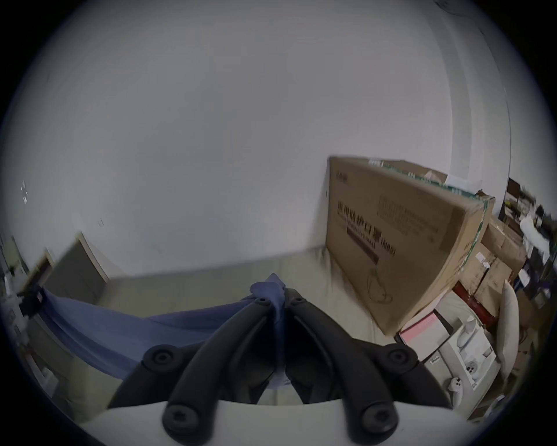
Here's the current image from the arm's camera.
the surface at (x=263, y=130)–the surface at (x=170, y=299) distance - 83.3 cm
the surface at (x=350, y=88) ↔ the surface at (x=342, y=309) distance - 93.2 cm
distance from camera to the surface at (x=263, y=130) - 57.4 cm
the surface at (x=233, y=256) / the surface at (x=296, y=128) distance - 66.8 cm
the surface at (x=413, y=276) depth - 32.3 cm
